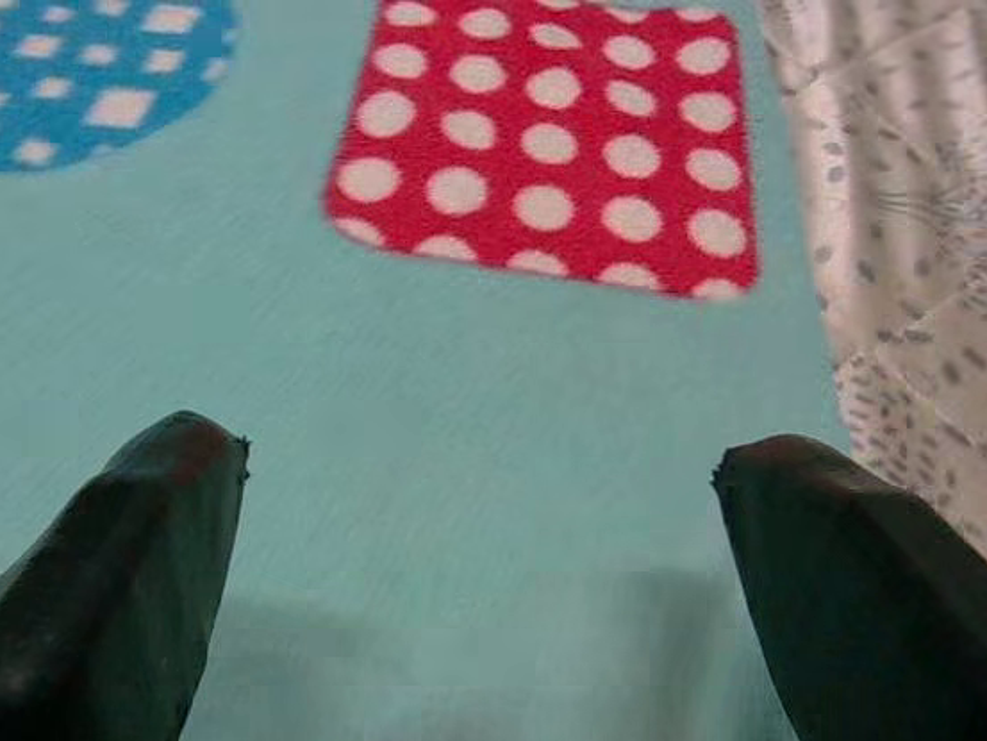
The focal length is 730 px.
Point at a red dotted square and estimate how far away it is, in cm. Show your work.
Position in the image: (555, 143)
Opposite edges: (346, 129), (746, 157)
Size in the image = sqrt((746 - 346)^2 + (157 - 129)^2) = 401 px
True size ≈ 13.5 cm
Distance from the camera = focal length * true size / size in the image = 730 * 13.5 / 401 = 24.6 cm
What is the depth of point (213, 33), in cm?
25.2
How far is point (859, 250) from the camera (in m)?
0.232
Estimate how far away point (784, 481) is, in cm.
8.5
